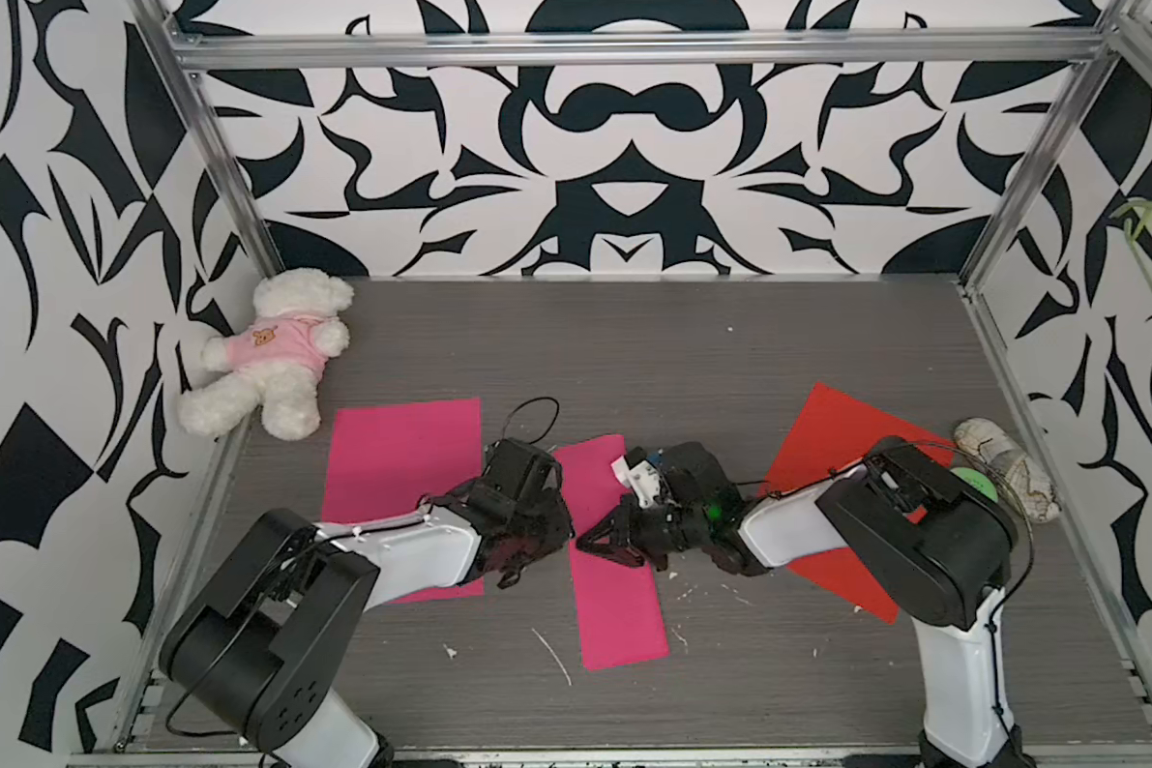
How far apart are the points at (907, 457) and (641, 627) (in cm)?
41.8
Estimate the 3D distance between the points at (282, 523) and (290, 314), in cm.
63.5
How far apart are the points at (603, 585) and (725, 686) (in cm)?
17.9
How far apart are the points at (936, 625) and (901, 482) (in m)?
0.114
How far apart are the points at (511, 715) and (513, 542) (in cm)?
22.9
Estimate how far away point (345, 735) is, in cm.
59.7
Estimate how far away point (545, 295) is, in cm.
125.7
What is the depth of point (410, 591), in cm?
59.6
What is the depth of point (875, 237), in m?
1.223
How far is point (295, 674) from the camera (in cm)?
44.7
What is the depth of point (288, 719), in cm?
45.8
